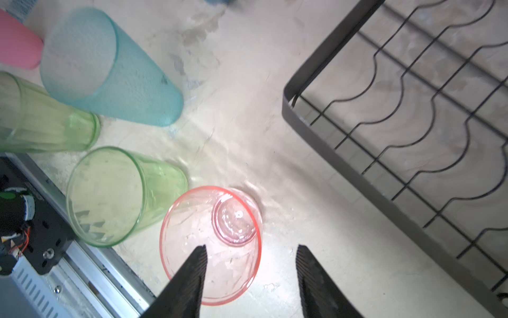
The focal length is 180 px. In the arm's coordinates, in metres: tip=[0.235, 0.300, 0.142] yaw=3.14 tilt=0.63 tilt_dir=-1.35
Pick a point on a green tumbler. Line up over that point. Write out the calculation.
Green tumbler: pixel (41, 125)
Spot straight below the gripper: (269, 217)
Gap right in the picture ≈ -0.256 m
Gap up in the picture ≈ 0.101 m
Picture right, in the arm's axes = (cos(yaw), sin(yaw)) = (cos(3.14), sin(3.14)) = (-1.000, 0.002)
Picture up, in the arm's axes = (-sin(yaw), cos(yaw)) = (-0.002, -1.000)
Move = gap right · picture right + gap up · picture up = -0.256 · (-1.000, 0.002) + 0.101 · (-0.002, -1.000) = (0.256, -0.102) m
Goal = tip + move = (0.235, 0.300) + (0.256, -0.102) = (0.491, 0.198) m
Distance to move = √(0.256² + (-0.102)²) = 0.276 m
Lined up to begin with (within 0.02 m)? 0.276 ≥ 0.02, so no
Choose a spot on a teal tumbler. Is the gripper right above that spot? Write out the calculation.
Teal tumbler: pixel (99, 74)
Spot straight below the gripper: (269, 217)
Gap right in the picture ≈ -0.130 m
Gap up in the picture ≈ 0.121 m
Picture right, in the arm's axes = (cos(yaw), sin(yaw)) = (cos(3.14), sin(3.14)) = (-1.000, 0.002)
Picture up, in the arm's axes = (-sin(yaw), cos(yaw)) = (-0.002, -1.000)
Move = gap right · picture right + gap up · picture up = -0.130 · (-1.000, 0.002) + 0.121 · (-0.002, -1.000) = (0.130, -0.121) m
Goal = tip + move = (0.235, 0.300) + (0.130, -0.121) = (0.365, 0.179) m
Distance to move = √(0.130² + (-0.121)²) = 0.178 m
Lined up (within 0.02 m)? 0.178 ≥ 0.02, so no
